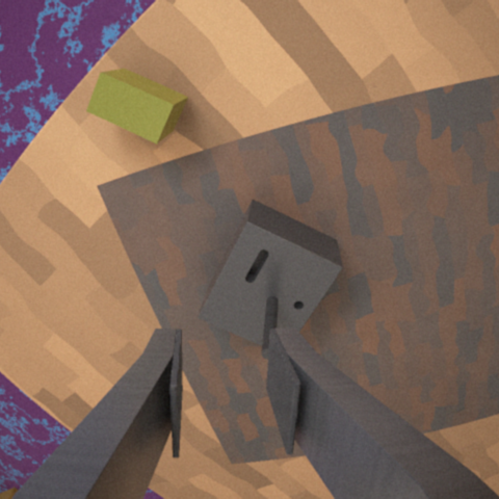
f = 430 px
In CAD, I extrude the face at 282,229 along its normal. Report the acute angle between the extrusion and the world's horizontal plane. 0 degrees.
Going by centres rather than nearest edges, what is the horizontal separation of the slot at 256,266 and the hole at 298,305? 0.05 m.
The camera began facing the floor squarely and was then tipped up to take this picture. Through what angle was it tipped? 27 degrees.
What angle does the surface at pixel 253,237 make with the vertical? 90 degrees.
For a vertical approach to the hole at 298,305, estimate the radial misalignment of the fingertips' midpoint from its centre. 0.09 m.
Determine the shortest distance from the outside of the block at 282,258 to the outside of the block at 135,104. 0.08 m.
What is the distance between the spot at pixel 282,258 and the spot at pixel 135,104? 0.15 m.
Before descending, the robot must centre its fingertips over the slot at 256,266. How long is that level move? 0.05 m.
